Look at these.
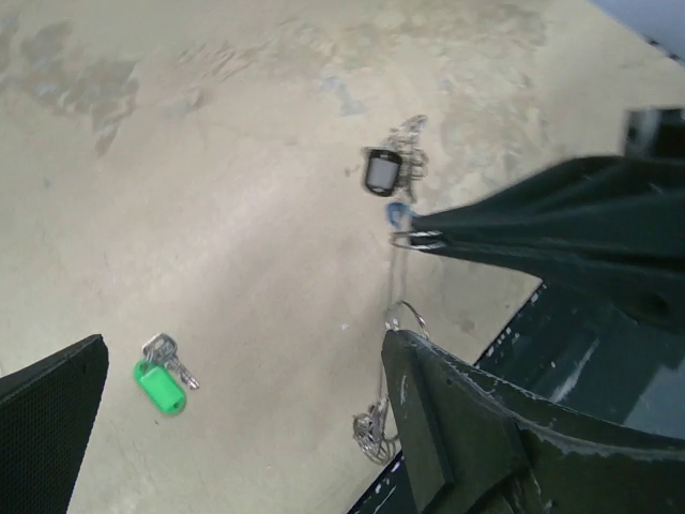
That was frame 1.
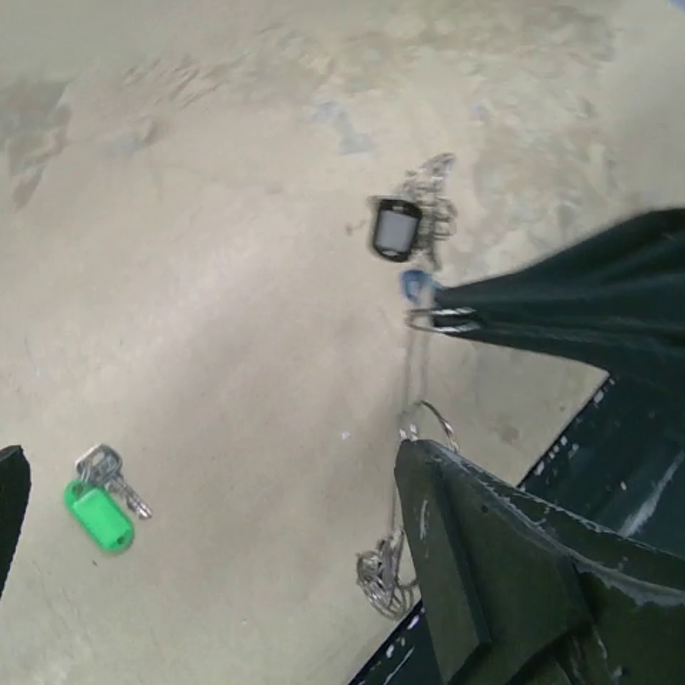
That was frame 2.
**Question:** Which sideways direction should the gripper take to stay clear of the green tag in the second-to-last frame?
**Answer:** right

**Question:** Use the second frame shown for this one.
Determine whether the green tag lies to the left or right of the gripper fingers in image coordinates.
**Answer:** left

